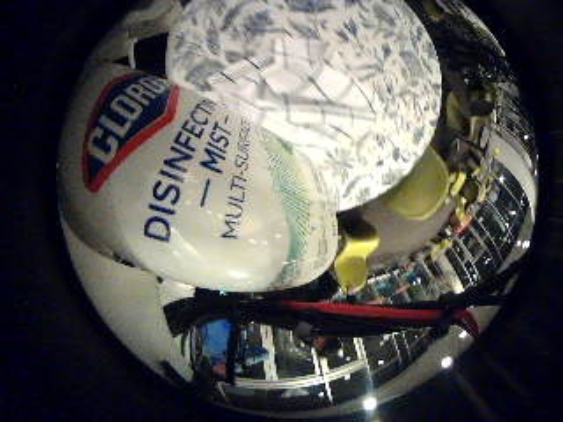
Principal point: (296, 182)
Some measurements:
3D distance between pixel (277, 88) and pixel (380, 213): 84.2 in
larger camera distance pixel (407, 113) or pixel (372, 122): pixel (407, 113)
pixel (402, 245)-pixel (277, 88) closer to camera: pixel (277, 88)
distance from pixel (210, 80) to pixel (402, 245): 164.2 in
